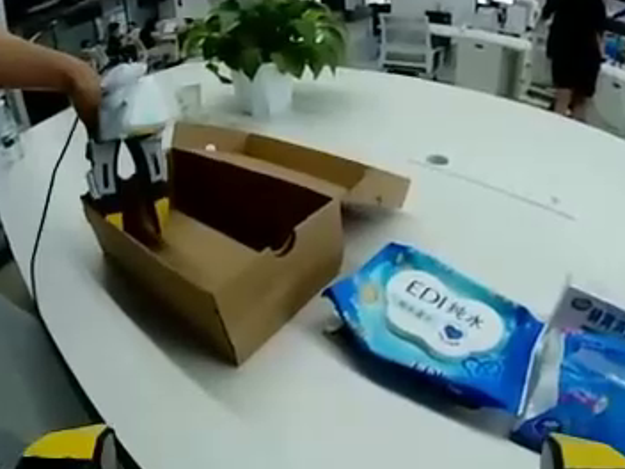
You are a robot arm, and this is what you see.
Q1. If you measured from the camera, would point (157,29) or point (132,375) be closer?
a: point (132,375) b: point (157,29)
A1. a

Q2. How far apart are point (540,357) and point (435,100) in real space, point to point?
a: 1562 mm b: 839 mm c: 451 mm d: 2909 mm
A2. b

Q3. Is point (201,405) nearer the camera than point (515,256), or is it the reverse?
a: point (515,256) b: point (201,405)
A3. b

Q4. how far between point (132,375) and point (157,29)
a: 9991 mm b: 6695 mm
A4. b

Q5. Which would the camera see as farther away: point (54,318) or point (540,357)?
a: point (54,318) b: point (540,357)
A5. a

